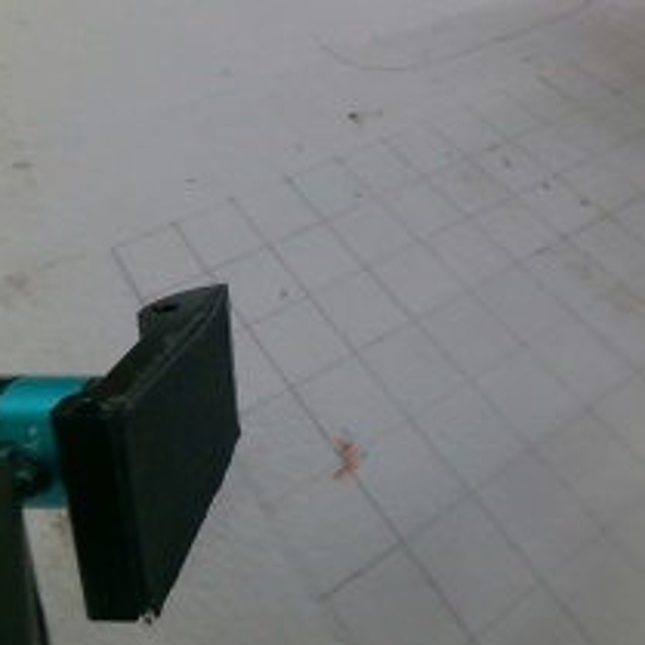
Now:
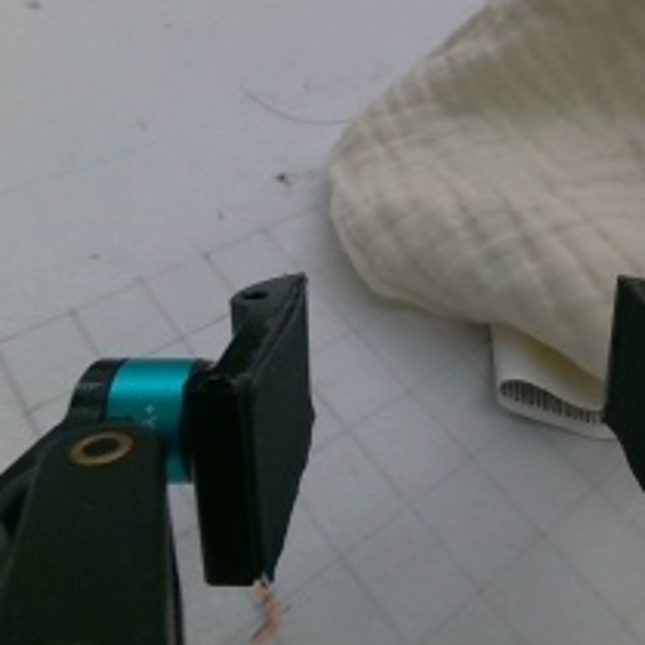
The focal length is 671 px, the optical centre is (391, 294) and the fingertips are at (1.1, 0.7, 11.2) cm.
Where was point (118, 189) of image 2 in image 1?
[209, 126]
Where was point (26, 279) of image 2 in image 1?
[135, 197]
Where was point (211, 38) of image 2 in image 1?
out of view
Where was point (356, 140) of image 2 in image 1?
[420, 84]
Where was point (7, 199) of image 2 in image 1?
[116, 134]
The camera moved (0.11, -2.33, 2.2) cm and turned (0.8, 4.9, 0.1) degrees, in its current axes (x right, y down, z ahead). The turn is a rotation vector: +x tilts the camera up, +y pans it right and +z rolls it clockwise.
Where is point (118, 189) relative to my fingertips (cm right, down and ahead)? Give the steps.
Match in image 1: (209, 126)
Lens distortion: small
Without the rotation = (209, 126) rotated by (-0.8, -4.9, -0.1) degrees = (146, 132)
Shift in y = 132 - 189 = -57 px
Pixels from centre = 132 - 294 = -162 px
Depth = (focal length * move down - pixels from centre * move ahead) / shift = (671 * (-2.33) - (-162) * 2.2) / (-57) = (-1563.43 - (-356.4)) / (-57) = -1207.03 / (-57) = 21.2 cm
Right of the camera = (x - centre x) * depth / focal length = (118 - 391) * 21.2 / 671 = -8.6 cm
Down from the camera = (y - centre y) * depth / focal length = (189 - 294) * 21.2 / 671 = -3.3 cm
Offset = (right, down, depth) - fingertips = (-8.6, -3.3, 21.2) - (1.1, 0.7, 11.2) = (-9.7, -4.0, 10.0) cm
If I closed now, would that point be between the fingertips? no
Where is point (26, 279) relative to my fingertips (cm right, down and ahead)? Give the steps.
Match in image 1: (135, 197)
Lens distortion: small
Without the rotation = (135, 197) rotated by (-0.8, -4.9, -0.1) degrees = (67, 204)
Shift in y = 204 - 279 = -75 px
Pixels from centre = 204 - 294 = -90 px
Depth = (focal length * move down - pixels from centre * move ahead) / shift = (671 * (-2.33) - (-90) * 2.2) / (-75) = (-1563.43 - (-198)) / (-75) = -1365.43 / (-75) = 18.2 cm
Right of the camera ≈ -10.1 cm
Down from the camera ≈ -0.4 cm
Offset = (right, down, depth) - fingertips = (-10.1, -0.4, 18.2) - (1.1, 0.7, 11.2) = (-11.2, -1.1, 7.0) cm
If I closed now, would that point be between the fingertips? no
